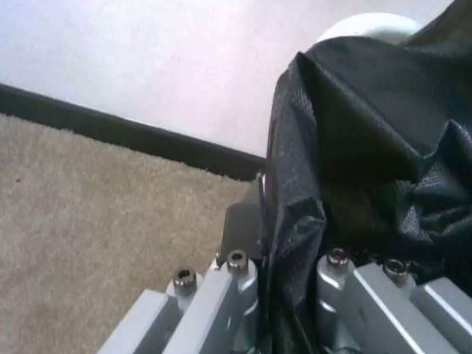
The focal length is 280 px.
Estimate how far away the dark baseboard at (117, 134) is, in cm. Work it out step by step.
Real span ≈ 4.8 cm
Opposite edges: (115, 144), (122, 119)
Span in pixels = sqrt((122 - 115)^2 + (144 - 119)^2) = 26 px
Distance = focal length * real span / span in pixels = 280 * 4.8 / 26 = 51.7 cm
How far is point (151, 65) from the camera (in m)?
0.47
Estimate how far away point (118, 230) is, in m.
0.47
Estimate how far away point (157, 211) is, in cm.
50.8
